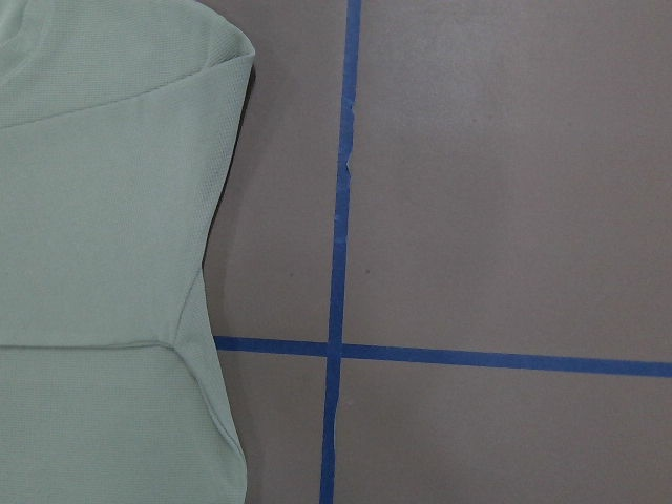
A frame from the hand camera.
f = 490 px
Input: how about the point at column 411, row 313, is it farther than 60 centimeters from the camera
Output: no
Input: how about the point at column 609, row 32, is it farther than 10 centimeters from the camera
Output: yes
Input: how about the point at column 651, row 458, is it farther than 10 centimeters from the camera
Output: yes
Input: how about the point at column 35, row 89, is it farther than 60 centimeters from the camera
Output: no
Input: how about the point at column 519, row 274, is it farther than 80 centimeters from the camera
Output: no
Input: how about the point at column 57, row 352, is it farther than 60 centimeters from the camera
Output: no
